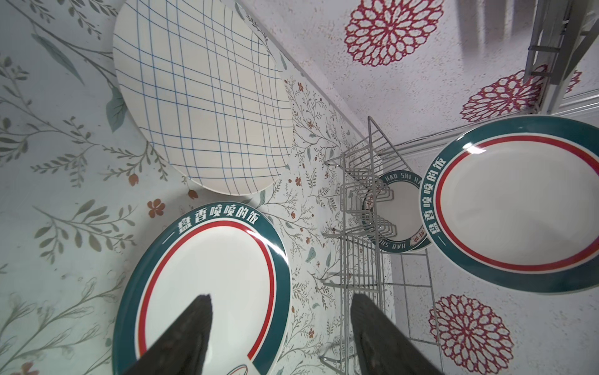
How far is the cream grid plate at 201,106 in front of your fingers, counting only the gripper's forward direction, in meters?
0.199 m
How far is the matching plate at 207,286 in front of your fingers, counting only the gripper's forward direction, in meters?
0.092 m
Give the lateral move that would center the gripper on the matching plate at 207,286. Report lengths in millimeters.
83 mm to the left
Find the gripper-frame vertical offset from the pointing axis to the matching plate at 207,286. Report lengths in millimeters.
102 mm down
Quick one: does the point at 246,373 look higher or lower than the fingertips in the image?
Lower
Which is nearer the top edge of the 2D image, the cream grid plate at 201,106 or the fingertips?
The cream grid plate at 201,106
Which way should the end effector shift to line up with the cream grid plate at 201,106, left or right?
Left
